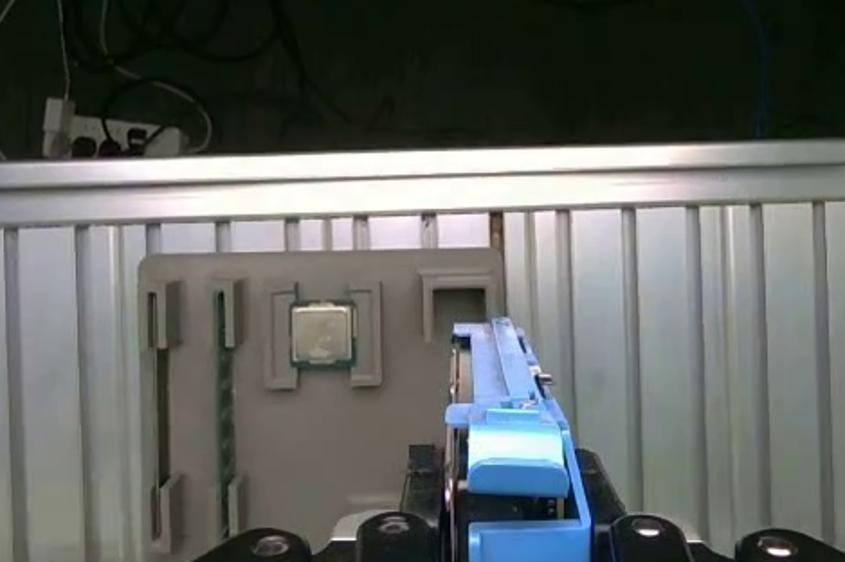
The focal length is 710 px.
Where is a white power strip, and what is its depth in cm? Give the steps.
Pixel: (63, 126)
Edge pixels: (44, 129), (181, 129)
Size in pixels = 181 - 44 = 137 px
Actual size ≈ 22.2 cm
Distance = focal length * actual size / size in pixels = 710 * 22.2 / 137 = 115.1 cm
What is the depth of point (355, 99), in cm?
124.4
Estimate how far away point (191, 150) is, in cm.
122.9
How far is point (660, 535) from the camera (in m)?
0.108
